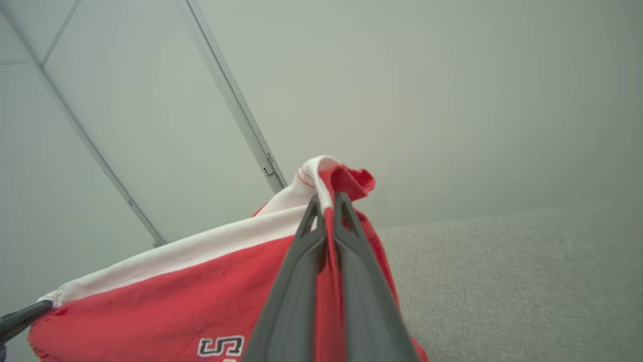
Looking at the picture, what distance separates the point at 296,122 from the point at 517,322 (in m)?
0.580

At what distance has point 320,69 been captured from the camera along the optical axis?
568 millimetres

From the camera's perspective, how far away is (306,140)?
2.214ft

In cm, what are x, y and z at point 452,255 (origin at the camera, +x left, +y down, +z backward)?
(-15.7, 9.1, -29.7)

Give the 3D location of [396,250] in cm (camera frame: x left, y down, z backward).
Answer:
(-10.4, 9.9, -34.9)

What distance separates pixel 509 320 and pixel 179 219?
1201 millimetres

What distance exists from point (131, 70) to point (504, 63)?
1.020 m

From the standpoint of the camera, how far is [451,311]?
0.768 ft

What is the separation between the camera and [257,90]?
66.0 centimetres

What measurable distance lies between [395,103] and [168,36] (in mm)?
650

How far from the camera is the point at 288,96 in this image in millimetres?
634

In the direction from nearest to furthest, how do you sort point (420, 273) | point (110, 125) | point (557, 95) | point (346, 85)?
point (420, 273), point (557, 95), point (346, 85), point (110, 125)

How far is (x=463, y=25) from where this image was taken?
429mm

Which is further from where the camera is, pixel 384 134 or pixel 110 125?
pixel 110 125

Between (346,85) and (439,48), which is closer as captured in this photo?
(439,48)

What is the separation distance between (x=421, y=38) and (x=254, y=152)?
20.80 inches

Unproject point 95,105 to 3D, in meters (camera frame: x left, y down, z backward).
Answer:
(0.893, -0.293, -0.944)

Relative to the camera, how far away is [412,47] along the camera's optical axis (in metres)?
0.477

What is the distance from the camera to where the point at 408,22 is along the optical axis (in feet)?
1.507

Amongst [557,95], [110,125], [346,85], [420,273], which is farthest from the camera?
[110,125]

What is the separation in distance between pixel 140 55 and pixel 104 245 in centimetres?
86.7

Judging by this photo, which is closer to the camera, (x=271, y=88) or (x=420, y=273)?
(x=420, y=273)

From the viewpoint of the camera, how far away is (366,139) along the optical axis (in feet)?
1.984
